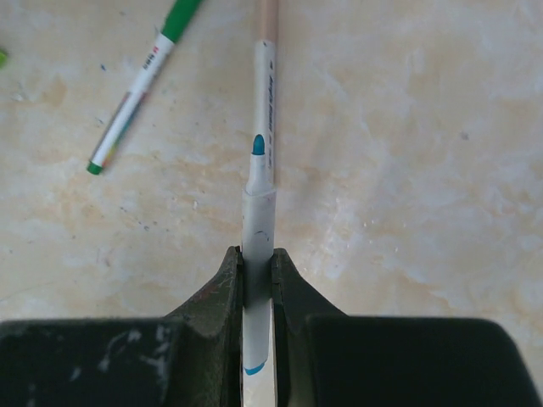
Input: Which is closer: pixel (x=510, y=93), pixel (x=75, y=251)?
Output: pixel (x=510, y=93)
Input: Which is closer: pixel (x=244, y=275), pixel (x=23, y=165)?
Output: pixel (x=244, y=275)
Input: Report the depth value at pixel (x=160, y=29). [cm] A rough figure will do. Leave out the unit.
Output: 21
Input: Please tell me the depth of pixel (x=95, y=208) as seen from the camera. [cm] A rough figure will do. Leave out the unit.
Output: 23
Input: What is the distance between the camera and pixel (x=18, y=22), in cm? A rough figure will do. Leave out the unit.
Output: 21
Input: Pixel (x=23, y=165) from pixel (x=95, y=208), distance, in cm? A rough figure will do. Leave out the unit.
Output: 6
